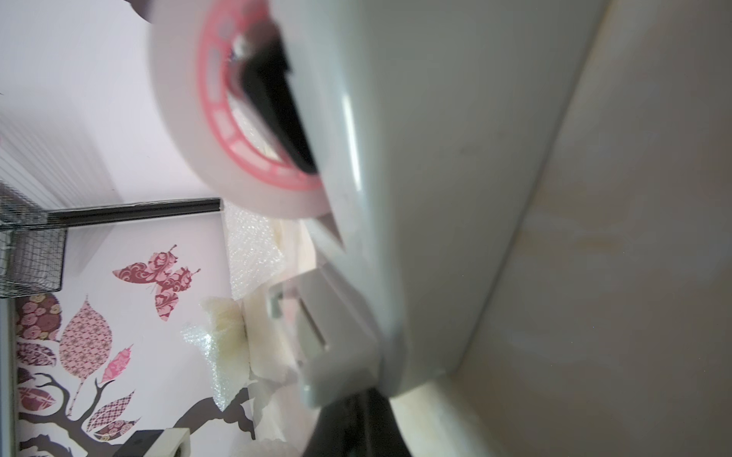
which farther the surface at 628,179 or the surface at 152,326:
the surface at 152,326
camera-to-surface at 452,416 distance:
9 cm
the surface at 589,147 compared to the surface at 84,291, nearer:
the surface at 589,147
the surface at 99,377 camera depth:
60 cm
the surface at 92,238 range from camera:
64 cm
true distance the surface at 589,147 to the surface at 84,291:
94 cm
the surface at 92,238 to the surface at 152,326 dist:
26 cm
